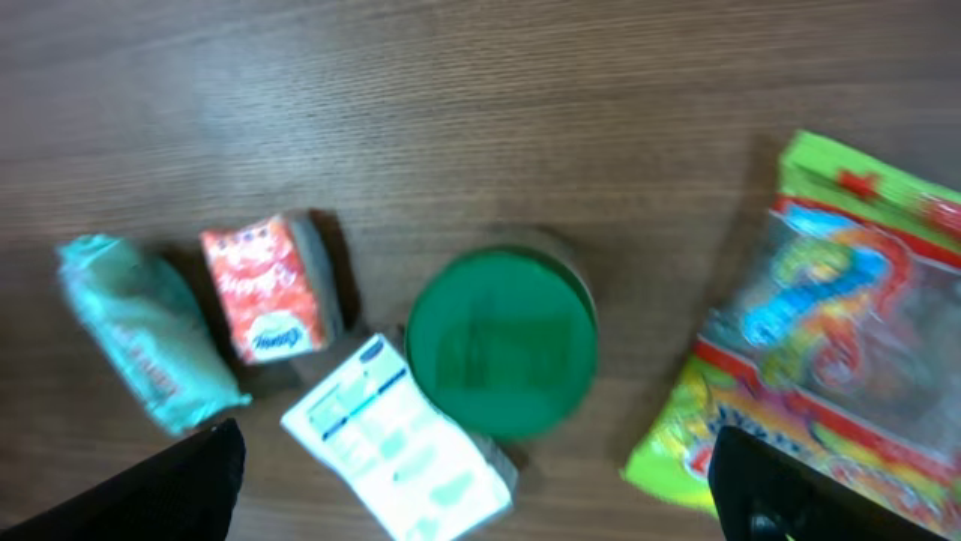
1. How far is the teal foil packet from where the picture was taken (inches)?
9.5
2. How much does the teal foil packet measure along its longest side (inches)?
4.3
